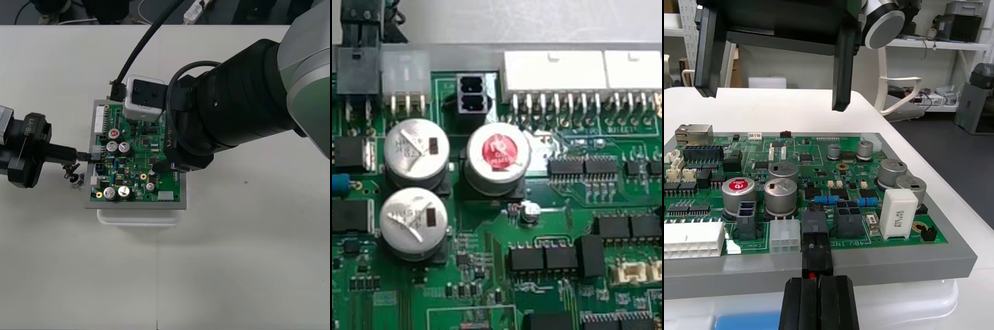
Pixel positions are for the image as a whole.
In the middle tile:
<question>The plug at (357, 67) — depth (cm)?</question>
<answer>Depth: 15.2 cm.</answer>
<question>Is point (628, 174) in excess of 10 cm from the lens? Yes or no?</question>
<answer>Yes.</answer>
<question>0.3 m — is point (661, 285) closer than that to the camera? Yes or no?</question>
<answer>Yes.</answer>
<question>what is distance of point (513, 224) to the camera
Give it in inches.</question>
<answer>Looks like 6.2 in.</answer>
